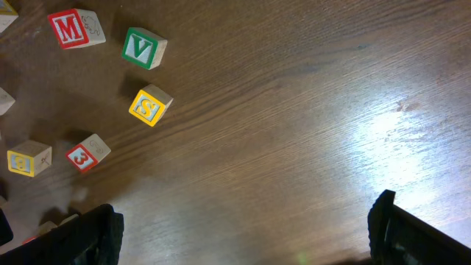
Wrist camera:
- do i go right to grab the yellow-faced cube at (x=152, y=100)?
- No.
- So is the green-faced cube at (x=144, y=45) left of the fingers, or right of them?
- Left.
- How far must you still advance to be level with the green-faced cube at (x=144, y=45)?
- Roughly 16.7 centimeters.
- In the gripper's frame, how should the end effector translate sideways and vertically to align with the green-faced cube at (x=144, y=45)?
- 8.5 centimeters left, 5.2 centimeters up.
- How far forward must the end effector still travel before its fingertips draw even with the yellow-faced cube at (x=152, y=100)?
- Roughly 16.6 centimeters.
